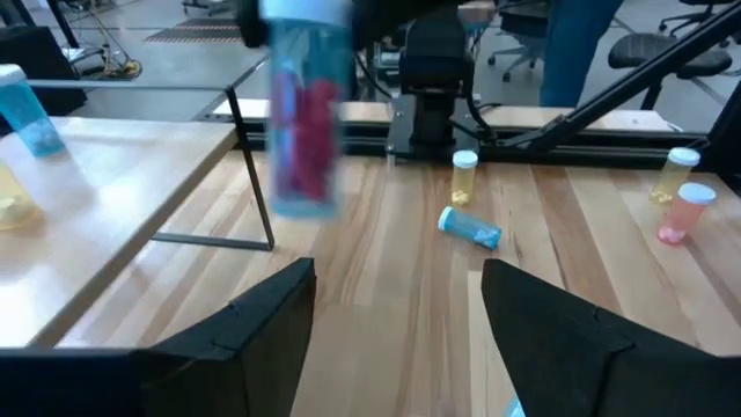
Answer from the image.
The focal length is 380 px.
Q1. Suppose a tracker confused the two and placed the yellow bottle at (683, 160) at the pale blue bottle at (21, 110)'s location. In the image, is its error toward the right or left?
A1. left

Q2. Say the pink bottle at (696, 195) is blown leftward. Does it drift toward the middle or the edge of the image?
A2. the middle

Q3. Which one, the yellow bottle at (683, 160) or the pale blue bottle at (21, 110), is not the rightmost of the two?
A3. the pale blue bottle

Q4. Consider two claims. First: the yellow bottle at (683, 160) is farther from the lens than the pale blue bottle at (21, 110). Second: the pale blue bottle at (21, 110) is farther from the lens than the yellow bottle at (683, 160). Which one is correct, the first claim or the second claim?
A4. the first claim

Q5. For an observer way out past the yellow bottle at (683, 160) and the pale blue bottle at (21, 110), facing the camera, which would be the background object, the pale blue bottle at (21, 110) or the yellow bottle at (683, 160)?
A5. the pale blue bottle

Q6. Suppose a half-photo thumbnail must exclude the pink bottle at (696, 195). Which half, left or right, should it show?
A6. left

